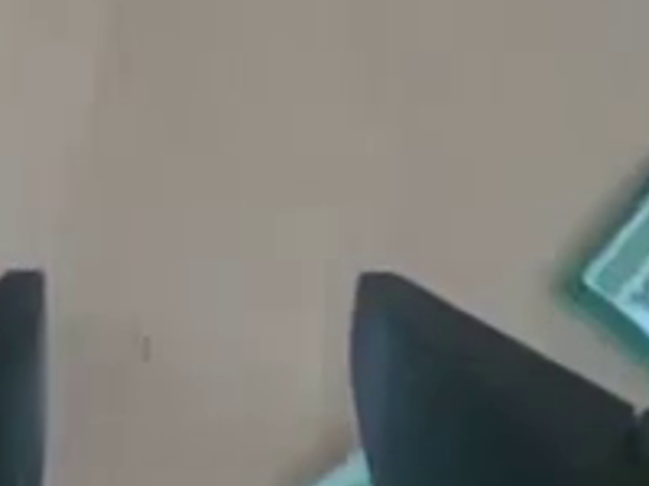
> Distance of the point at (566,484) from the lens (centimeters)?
7.2 cm
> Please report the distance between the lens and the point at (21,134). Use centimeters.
18.5 cm
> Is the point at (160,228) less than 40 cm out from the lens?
yes
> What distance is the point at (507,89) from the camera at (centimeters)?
20.9 cm
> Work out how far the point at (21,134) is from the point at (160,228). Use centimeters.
3.1 cm
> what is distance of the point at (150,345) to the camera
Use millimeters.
187 mm
